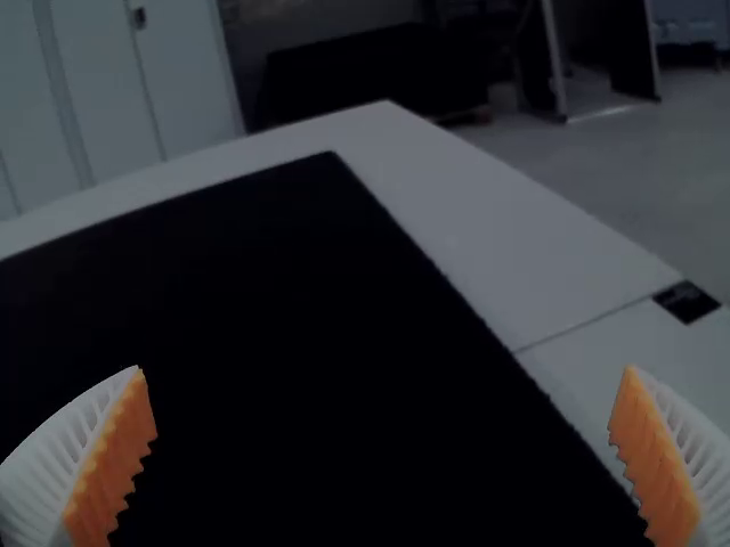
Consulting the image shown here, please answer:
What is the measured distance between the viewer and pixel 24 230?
2.998 ft

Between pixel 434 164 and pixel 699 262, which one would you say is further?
pixel 699 262

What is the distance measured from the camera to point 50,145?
3.06 metres

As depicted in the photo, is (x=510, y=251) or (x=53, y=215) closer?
(x=510, y=251)

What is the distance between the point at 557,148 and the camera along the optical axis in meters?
2.85

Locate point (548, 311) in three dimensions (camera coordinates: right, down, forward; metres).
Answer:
(0.137, 0.021, 0.481)

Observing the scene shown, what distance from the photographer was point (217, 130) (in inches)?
131.80

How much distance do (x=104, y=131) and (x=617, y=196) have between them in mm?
2656

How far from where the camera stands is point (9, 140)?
9.670 ft

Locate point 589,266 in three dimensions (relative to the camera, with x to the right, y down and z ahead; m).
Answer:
(0.190, -0.017, 0.529)

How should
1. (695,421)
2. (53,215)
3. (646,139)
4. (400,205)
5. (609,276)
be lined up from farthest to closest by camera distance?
(646,139), (53,215), (400,205), (609,276), (695,421)

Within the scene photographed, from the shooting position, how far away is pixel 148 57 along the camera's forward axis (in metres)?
3.02

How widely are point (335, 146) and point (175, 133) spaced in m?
2.64

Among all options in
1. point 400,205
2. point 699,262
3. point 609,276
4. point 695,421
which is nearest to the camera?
point 695,421

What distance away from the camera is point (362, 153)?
891 mm

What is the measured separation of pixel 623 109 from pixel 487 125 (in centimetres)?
82.4

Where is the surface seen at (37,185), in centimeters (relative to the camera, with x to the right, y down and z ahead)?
(-195.8, -58.4, 313.5)

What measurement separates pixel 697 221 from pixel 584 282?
186.0 centimetres

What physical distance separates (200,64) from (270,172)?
2642mm

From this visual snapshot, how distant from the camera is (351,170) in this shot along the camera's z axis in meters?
0.80

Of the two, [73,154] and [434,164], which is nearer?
[434,164]

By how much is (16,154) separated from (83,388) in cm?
323.0

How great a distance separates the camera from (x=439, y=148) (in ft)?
2.82
